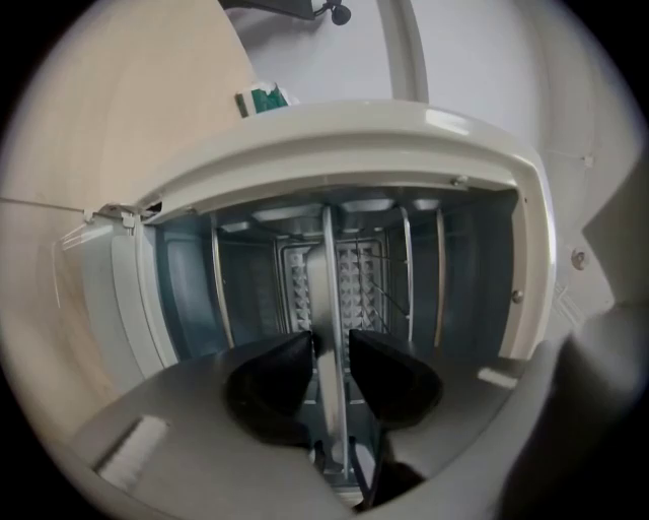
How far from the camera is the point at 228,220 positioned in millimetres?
88

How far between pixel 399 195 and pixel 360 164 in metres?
0.033

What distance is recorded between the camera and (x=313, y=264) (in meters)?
0.095

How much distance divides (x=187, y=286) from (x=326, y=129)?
13.0 cm

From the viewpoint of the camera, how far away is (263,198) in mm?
65

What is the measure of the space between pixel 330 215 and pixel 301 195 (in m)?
0.032

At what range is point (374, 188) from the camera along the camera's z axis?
6.3 cm

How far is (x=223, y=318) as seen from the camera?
0.114m

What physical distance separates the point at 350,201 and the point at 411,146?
4.9cm

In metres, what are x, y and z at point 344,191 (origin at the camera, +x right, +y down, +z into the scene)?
(0.008, -0.031, 0.065)

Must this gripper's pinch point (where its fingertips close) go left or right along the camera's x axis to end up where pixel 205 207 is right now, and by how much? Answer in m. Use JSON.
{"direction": "left", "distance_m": 0.068}

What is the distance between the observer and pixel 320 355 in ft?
0.319

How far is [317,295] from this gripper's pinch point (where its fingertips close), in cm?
3.7

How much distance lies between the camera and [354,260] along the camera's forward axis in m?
0.285

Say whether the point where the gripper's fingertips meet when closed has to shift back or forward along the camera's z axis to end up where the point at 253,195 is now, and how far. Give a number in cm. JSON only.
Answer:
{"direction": "back", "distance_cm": 5.0}

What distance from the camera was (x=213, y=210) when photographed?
2.65 inches

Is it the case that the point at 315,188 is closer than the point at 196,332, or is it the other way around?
the point at 315,188

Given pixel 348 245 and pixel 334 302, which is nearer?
pixel 334 302

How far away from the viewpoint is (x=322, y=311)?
0.312 ft

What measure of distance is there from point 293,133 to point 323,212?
0.056 m

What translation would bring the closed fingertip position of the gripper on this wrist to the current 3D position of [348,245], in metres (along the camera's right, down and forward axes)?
(0.031, -0.081, 0.172)

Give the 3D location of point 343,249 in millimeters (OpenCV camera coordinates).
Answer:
(30, -20, 283)

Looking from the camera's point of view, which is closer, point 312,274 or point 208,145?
point 208,145

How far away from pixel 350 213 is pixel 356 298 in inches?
8.71

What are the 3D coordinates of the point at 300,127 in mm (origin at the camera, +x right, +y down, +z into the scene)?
(-9, -43, 40)

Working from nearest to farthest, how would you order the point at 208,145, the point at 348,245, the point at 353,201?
the point at 208,145
the point at 353,201
the point at 348,245

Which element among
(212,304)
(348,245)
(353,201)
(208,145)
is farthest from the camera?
(348,245)
